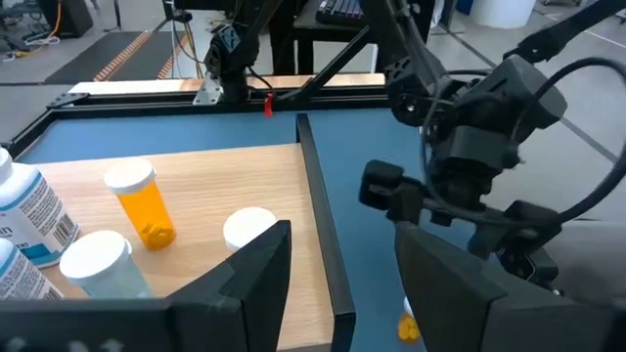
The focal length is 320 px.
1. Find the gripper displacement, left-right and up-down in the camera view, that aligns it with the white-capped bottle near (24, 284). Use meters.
0.156 m left / 0.048 m down
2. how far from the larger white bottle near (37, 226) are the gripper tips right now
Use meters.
0.200 m
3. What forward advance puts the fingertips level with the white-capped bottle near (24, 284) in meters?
0.033 m
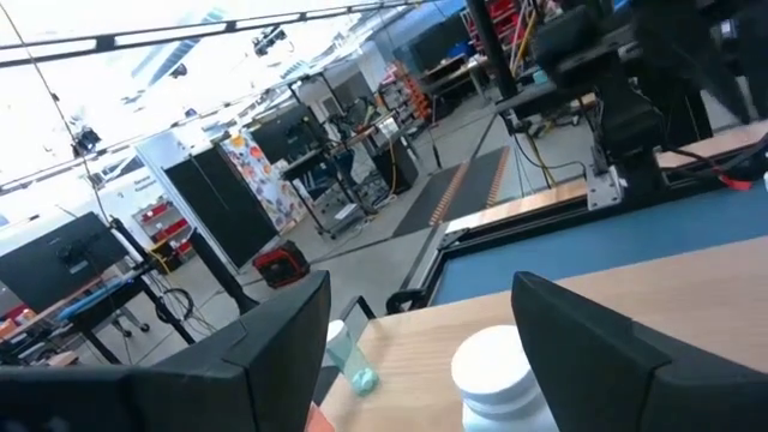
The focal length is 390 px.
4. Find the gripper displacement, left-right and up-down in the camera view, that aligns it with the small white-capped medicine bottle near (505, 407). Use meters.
0.048 m right / 0.098 m down
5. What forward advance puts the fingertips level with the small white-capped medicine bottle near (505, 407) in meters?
0.052 m
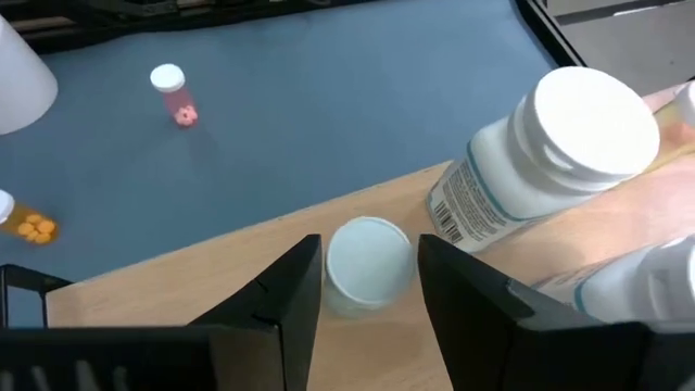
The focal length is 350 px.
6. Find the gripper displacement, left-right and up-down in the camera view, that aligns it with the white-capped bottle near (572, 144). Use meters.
0.056 m right / 0.033 m up
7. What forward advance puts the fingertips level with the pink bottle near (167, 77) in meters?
0.221 m
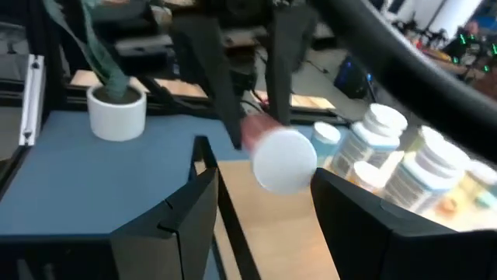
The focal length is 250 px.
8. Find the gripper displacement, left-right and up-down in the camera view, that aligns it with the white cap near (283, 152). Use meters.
0.004 m right / 0.016 m up
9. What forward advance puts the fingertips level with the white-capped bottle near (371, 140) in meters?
0.140 m
